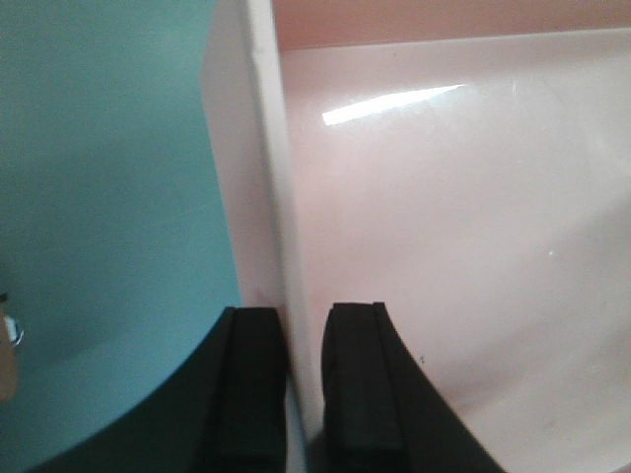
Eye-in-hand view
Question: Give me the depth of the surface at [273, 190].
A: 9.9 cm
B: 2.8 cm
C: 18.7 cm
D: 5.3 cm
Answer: A

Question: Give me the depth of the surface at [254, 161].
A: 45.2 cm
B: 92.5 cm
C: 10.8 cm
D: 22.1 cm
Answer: C

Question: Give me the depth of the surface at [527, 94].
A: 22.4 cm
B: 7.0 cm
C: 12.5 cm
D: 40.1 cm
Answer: A

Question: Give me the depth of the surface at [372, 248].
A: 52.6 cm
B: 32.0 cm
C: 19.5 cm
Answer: C

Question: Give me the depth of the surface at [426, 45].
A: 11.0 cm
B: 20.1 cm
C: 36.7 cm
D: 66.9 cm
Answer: B

